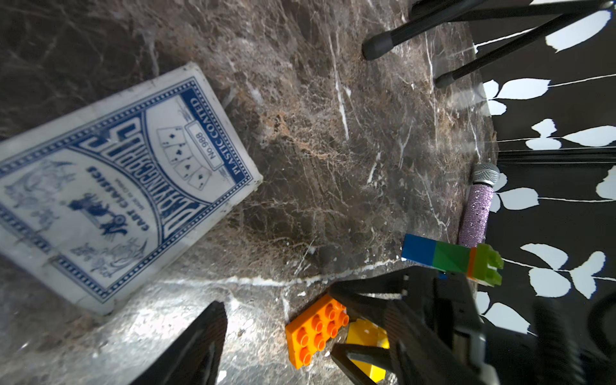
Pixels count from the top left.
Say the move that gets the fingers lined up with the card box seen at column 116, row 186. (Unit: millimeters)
74 millimetres to the left and 49 millimetres up.
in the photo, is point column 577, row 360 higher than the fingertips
No.
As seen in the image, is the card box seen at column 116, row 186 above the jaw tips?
Yes.
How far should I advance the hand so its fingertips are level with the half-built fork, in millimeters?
135 millimetres.
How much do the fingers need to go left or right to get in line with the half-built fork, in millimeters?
175 millimetres to the right.
